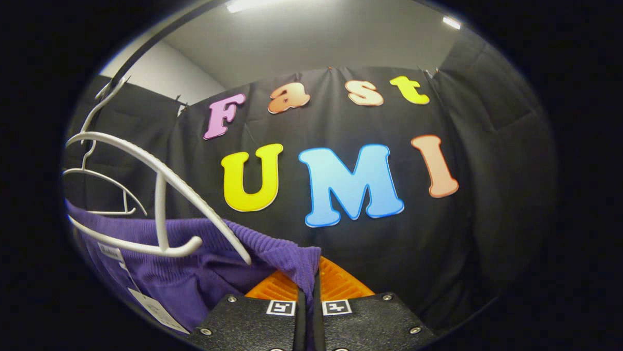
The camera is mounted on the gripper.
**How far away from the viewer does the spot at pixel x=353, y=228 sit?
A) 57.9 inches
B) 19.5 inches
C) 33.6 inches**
B)

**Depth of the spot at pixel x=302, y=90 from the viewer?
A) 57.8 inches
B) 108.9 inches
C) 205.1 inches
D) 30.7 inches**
D)

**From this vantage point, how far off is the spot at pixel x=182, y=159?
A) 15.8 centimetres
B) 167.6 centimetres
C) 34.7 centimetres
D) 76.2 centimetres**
D)

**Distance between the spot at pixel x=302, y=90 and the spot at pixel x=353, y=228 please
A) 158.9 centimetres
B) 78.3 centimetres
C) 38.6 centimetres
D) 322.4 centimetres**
B)

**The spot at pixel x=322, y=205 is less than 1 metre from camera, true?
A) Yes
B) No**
A)

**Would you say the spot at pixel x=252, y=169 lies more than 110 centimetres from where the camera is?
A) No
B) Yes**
A)

